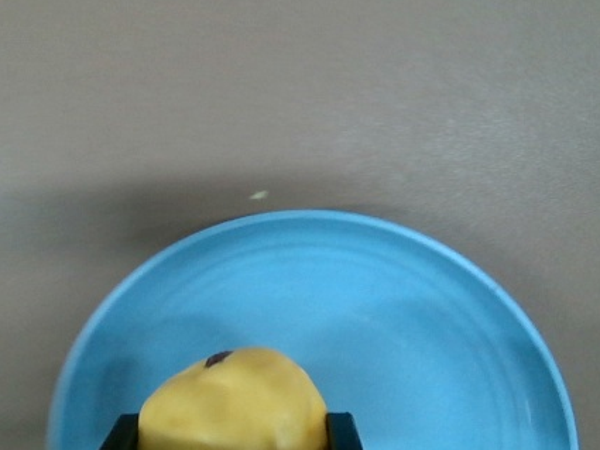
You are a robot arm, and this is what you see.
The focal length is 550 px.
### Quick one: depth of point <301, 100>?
Around 21.3 cm

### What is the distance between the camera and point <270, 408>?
Around 13.4 cm

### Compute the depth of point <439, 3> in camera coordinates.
Around 20.9 cm

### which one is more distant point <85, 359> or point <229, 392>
Point <85, 359>

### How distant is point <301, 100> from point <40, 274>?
Around 12.9 cm

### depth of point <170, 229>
Around 21.9 cm

